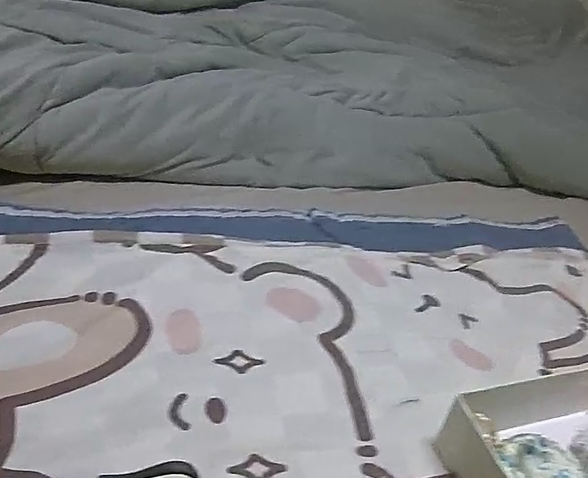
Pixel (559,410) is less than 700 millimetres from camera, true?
yes
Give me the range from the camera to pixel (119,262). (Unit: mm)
~504 millimetres
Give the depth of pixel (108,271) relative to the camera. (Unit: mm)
~493 millimetres
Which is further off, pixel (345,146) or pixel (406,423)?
pixel (345,146)
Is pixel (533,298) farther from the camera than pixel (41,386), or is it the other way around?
pixel (533,298)
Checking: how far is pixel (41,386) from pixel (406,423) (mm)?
~267 millimetres
